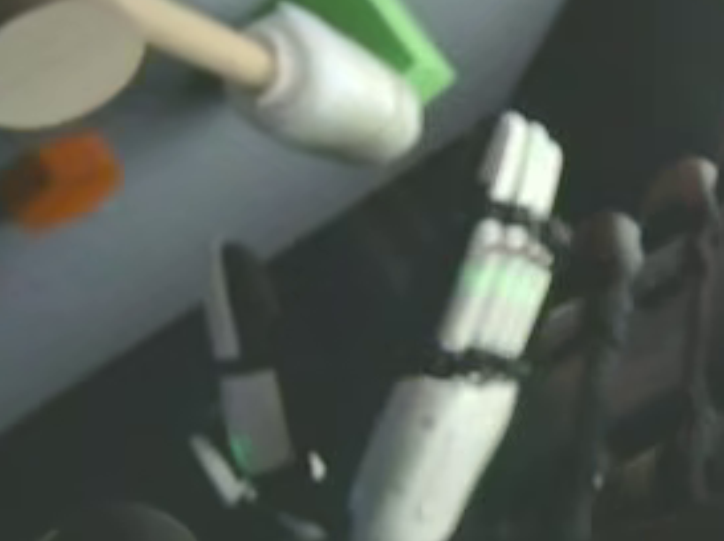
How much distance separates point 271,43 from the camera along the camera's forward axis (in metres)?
0.333

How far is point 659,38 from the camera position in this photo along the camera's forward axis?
85.3 cm

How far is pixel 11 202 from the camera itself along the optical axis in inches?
17.21

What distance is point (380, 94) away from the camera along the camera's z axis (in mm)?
372

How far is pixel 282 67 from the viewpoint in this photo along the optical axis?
334 millimetres

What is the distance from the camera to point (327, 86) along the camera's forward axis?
13.56 inches

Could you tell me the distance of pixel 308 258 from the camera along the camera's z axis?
86.7 centimetres

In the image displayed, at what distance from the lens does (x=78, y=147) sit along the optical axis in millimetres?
436
